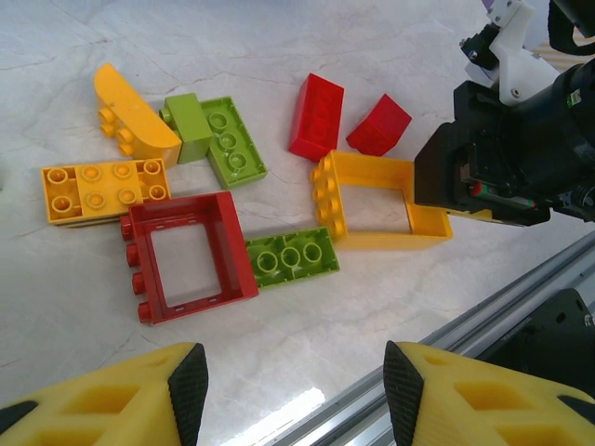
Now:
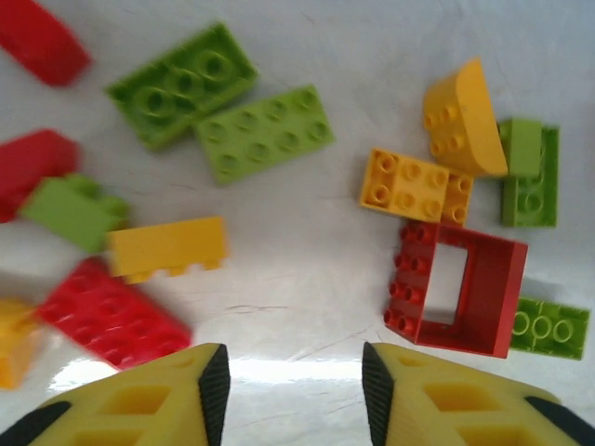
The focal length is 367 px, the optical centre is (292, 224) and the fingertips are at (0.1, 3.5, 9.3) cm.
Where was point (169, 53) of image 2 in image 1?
out of view
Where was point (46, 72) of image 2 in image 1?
out of view
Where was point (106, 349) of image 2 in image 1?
out of view
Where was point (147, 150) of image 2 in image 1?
out of view
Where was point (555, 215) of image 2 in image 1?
[262, 163]
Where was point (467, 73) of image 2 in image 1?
[100, 77]
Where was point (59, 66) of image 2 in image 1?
out of view
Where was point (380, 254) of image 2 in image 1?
[111, 262]
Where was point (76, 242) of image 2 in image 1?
out of view
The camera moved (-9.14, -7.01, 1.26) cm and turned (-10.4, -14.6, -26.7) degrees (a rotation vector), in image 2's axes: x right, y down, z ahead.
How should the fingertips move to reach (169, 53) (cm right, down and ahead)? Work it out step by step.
Same point in image 1: out of view, so can't triangulate
Depth ~ 16.6 cm
Right of the camera = (x - centre x) * depth / focal length = (169 - 292) * 16.6 / 367 = -5.6 cm
Down from the camera = (y - centre y) * depth / focal length = (53 - 224) * 16.6 / 367 = -7.7 cm
From the fingertips = (right, down, depth) - fingertips = (-5.6, -7.7, 16.6) - (0.1, 3.5, 9.3) = (-5.7, -11.2, 7.3) cm
Between the fingers? no
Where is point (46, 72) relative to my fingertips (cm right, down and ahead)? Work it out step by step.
Same point in image 1: out of view, so can't triangulate
Depth ~ 15.7 cm
Right of the camera ~ -10.7 cm
Down from the camera ~ -6.6 cm
From the fingertips = (right, down, depth) - fingertips = (-10.7, -6.6, 15.7) - (0.1, 3.5, 9.3) = (-10.8, -10.1, 6.4) cm
Between the fingers? no
